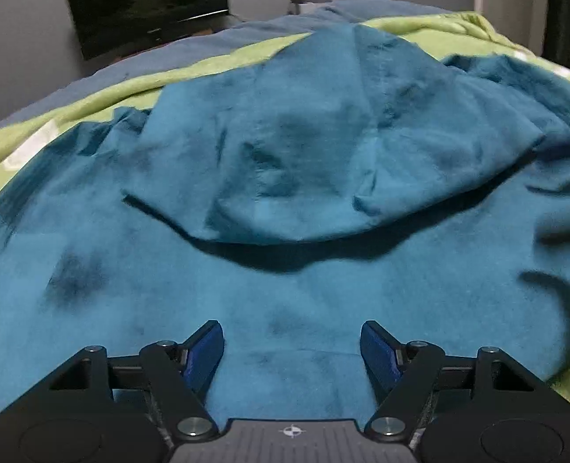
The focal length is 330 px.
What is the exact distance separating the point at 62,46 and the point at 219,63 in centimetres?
173.7

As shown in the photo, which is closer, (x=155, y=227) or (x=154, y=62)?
(x=155, y=227)

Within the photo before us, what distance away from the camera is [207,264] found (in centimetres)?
19.1

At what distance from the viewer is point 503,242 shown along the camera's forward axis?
0.164m

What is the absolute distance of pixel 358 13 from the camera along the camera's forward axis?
0.678 metres

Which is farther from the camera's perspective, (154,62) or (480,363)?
(154,62)

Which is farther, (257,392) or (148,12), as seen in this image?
(148,12)

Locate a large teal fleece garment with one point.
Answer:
(289, 262)

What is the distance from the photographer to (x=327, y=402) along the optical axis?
0.401 feet

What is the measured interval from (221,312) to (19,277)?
0.163m

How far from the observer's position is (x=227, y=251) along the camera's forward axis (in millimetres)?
196

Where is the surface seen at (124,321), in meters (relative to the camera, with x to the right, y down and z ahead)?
(-0.089, 0.049, 0.160)

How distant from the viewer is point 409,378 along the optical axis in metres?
0.075

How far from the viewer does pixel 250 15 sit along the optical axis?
5.031 ft

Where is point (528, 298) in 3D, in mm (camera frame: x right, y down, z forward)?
(130, 34, 135)

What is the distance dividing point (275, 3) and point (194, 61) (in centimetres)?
137.4

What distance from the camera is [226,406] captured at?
0.125 m

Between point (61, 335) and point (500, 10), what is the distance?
8.353 ft
